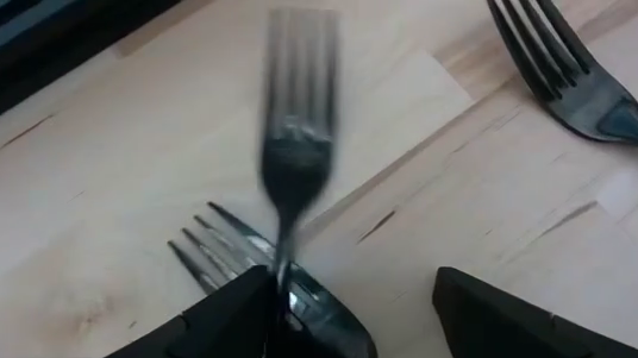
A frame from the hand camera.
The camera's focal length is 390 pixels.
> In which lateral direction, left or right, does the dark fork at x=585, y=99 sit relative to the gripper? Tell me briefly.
Should be right.
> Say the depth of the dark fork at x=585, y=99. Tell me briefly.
Roughly 9.7 centimetres.
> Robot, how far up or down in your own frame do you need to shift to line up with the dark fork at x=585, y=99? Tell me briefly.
5.1 centimetres up in the wrist view.
